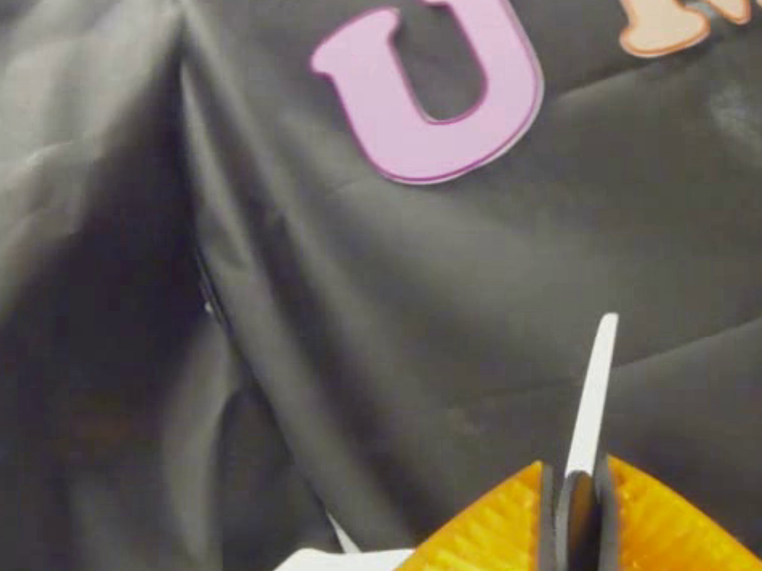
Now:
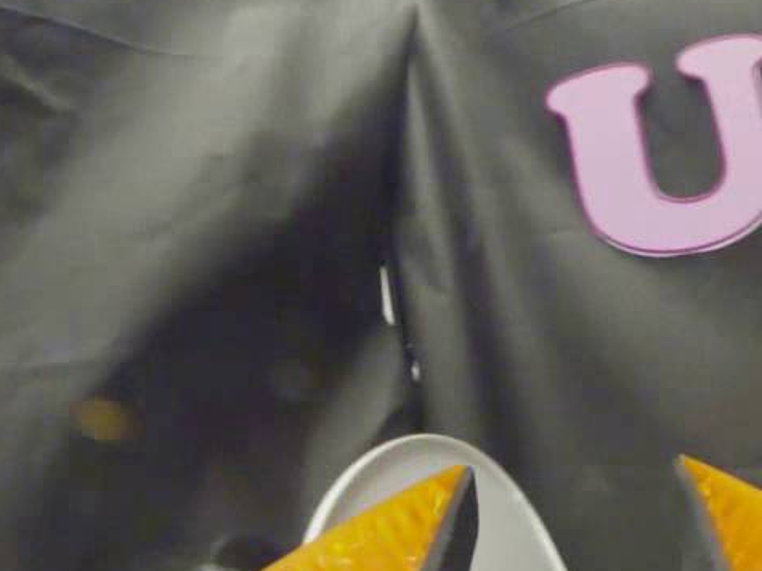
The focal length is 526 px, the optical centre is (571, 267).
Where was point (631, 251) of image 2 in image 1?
[417, 182]
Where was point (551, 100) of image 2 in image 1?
[315, 62]
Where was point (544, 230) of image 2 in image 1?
[335, 186]
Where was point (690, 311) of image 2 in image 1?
[490, 228]
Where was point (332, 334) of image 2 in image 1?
[162, 335]
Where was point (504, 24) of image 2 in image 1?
[266, 7]
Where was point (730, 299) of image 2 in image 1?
[529, 205]
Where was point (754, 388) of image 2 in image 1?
[579, 289]
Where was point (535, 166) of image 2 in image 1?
[315, 129]
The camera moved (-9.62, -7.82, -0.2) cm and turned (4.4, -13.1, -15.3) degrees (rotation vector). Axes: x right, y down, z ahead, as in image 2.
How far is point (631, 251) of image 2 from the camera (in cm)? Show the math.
In image 1: (417, 182)
Lens distortion: too large to triangulate
Depth by eye ≈ 70.9 cm
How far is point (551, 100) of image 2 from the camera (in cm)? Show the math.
In image 1: (315, 62)
Lens distortion: too large to triangulate
Depth by eye ≈ 75.3 cm
